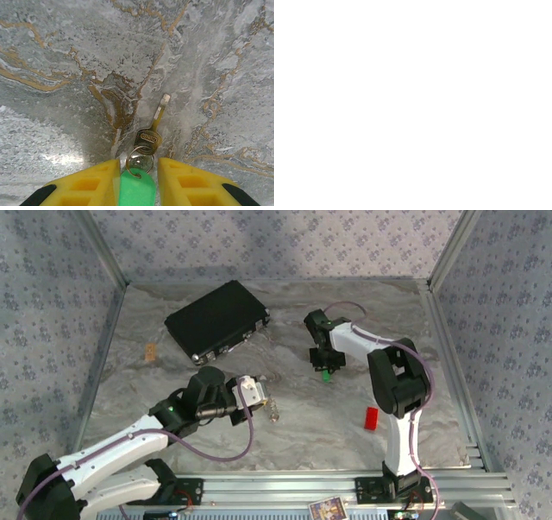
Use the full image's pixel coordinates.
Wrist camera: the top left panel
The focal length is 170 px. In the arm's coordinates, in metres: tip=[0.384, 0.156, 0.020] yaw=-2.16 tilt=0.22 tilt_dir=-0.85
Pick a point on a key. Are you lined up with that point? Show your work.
Key: pixel (149, 138)
Going straight down, the gripper lands at: (138, 164)
Error right in the image ≈ 0.006 m
Error up in the image ≈ 0.016 m
Image right, in the arm's axes = (cos(yaw), sin(yaw)) = (cos(-2.16), sin(-2.16)) = (-0.556, -0.831)
Image up, in the arm's axes = (-sin(yaw), cos(yaw)) = (0.831, -0.556)
Move = error right × image right + error up × image up = 0.006 × (-0.556, -0.831) + 0.016 × (0.831, -0.556) = (0.010, -0.014) m
Goal = tip + move = (0.384, 0.156) + (0.010, -0.014) = (0.394, 0.142) m
Length of the move = √(0.010² + (-0.014)²) = 0.017 m
Lined up (within 0.02 m)? 0.017 < 0.02, so yes
